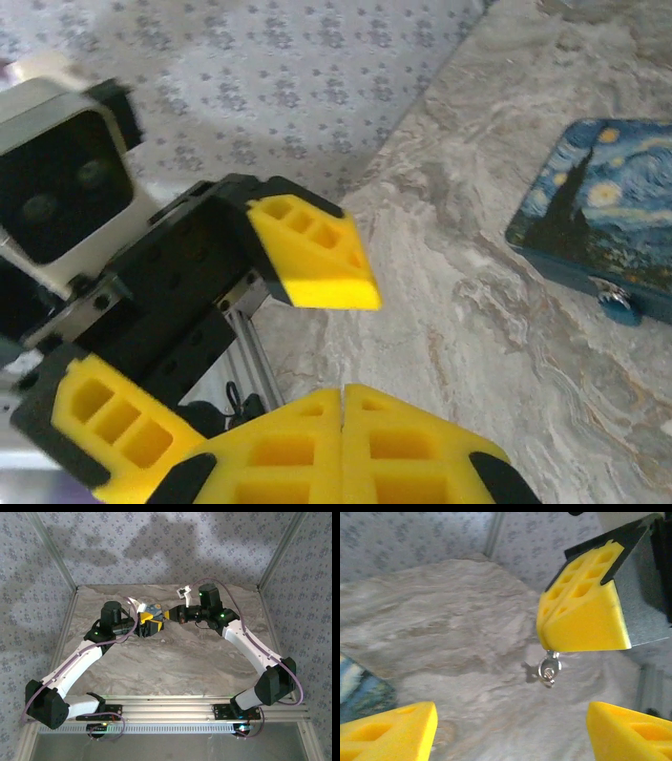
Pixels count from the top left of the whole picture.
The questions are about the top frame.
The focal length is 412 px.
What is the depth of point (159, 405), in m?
0.12
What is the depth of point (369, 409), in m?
0.08
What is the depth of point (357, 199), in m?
0.67
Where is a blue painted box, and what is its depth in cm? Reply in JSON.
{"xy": [598, 220], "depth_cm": 30.1}
